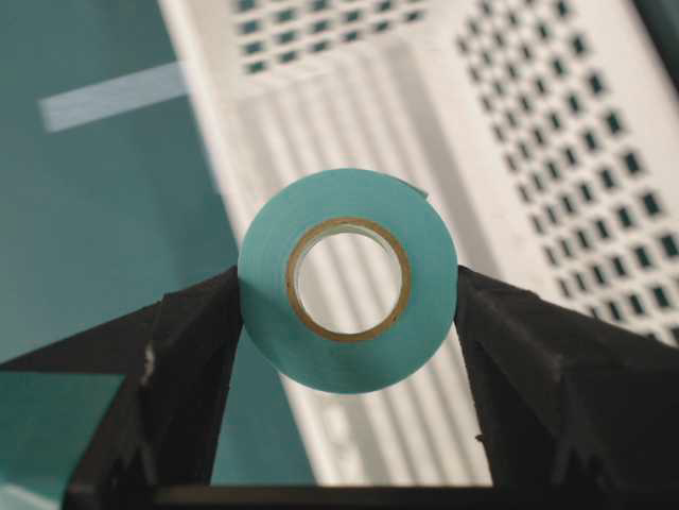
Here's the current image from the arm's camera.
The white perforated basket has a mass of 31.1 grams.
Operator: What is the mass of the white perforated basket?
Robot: 31.1 grams
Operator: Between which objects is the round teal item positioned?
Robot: Between the two black gripper fingers
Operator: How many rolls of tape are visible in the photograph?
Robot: One
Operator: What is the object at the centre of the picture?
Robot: A roll of teal tape
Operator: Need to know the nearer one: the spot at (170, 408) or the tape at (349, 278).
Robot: The spot at (170, 408).
